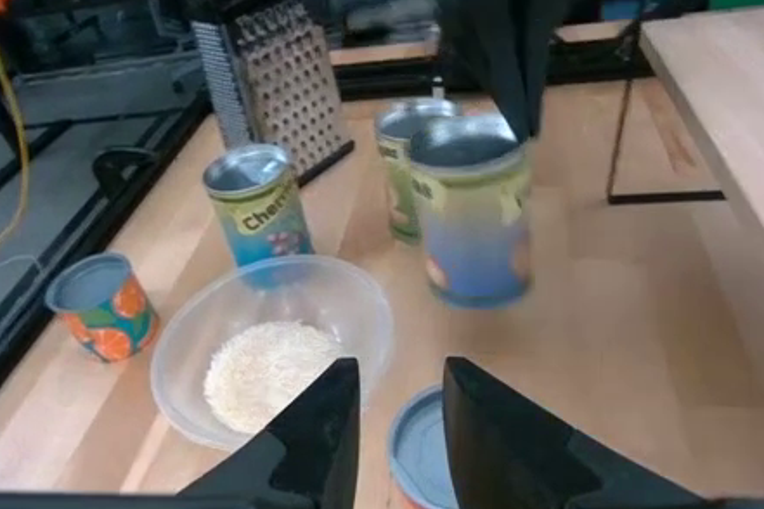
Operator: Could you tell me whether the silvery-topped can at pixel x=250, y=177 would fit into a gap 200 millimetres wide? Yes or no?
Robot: yes
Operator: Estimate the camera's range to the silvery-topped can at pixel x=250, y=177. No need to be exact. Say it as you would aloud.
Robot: four hundred twenty-eight millimetres
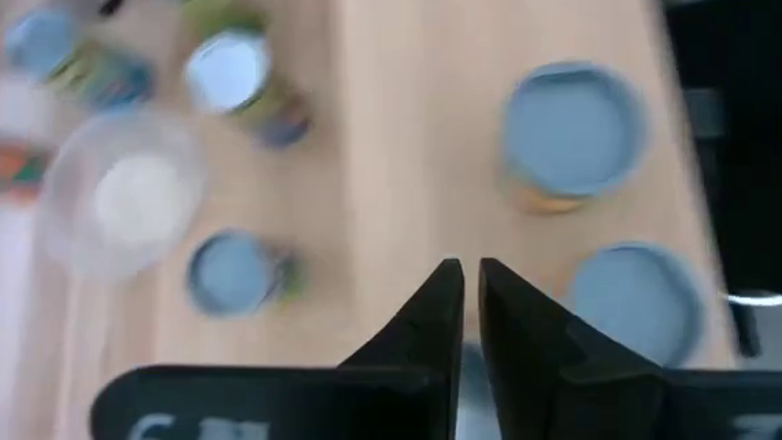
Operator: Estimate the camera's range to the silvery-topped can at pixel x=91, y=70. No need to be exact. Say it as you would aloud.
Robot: four hundred five millimetres
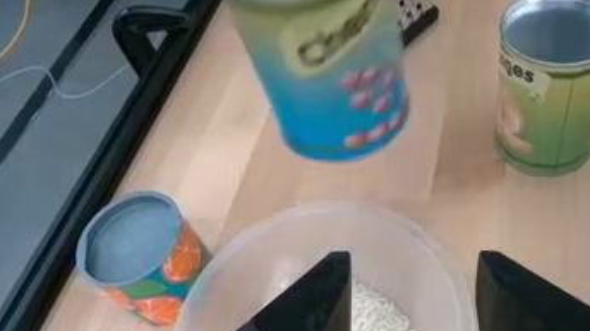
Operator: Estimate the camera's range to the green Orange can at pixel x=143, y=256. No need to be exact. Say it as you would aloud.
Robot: three hundred twenty-one millimetres
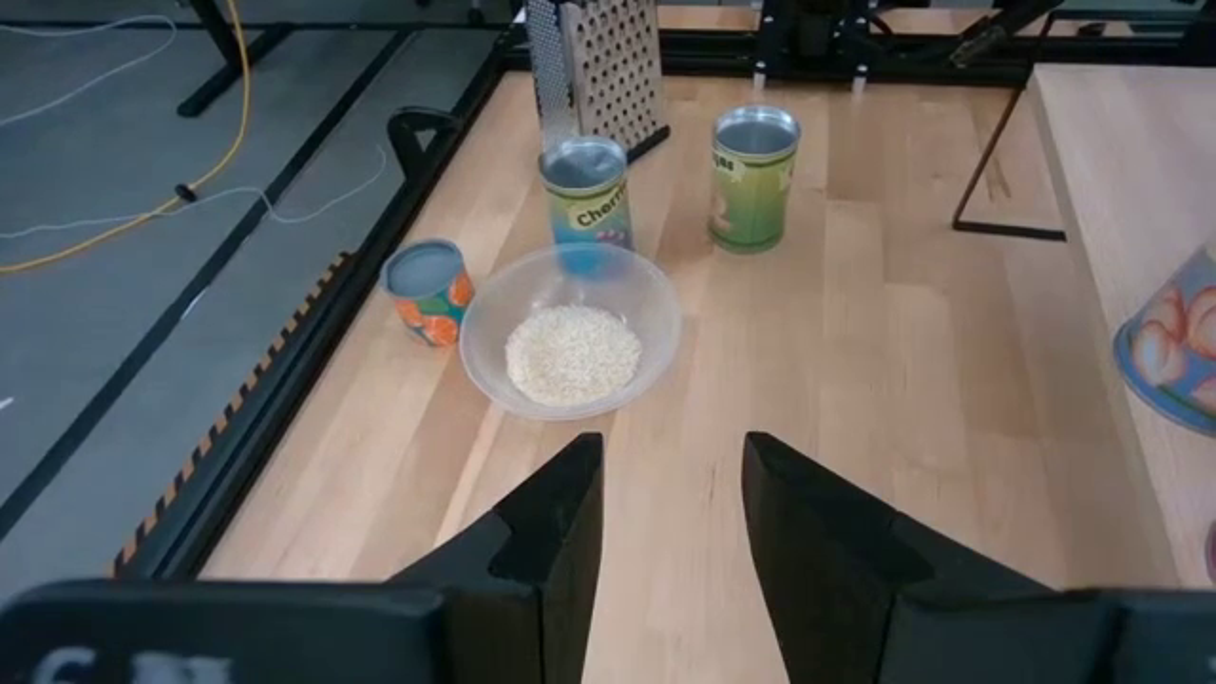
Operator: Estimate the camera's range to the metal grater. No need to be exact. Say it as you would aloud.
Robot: five hundred thirty-seven millimetres
